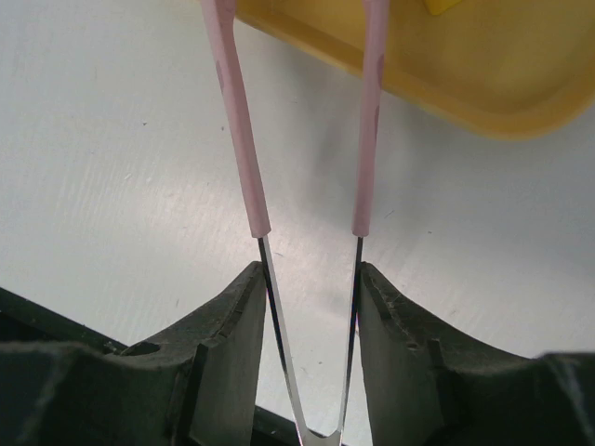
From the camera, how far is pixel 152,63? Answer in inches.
7.1in
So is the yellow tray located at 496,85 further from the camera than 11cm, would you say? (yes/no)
yes
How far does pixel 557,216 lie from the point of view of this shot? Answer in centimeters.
16.7cm
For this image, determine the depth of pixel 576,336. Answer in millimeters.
181mm
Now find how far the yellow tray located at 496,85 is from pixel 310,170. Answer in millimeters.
84mm
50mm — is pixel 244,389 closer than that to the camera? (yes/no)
no
